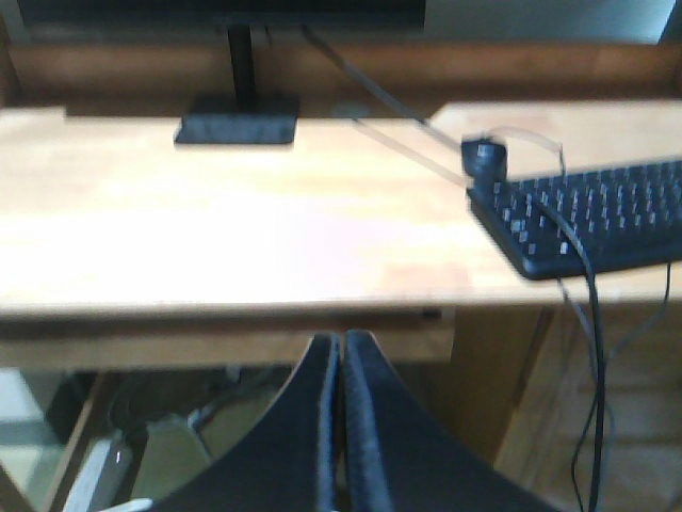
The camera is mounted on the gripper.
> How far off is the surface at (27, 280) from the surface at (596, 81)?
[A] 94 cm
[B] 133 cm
[A]
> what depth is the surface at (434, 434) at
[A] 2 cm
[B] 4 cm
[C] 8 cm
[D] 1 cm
[C]
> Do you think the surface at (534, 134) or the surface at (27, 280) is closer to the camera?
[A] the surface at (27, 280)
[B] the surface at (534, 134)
[A]
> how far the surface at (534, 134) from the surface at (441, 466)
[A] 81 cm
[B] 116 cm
[A]
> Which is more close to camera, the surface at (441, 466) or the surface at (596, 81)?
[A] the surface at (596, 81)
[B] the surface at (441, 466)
[B]
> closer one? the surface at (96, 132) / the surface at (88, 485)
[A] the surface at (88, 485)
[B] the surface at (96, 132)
[B]
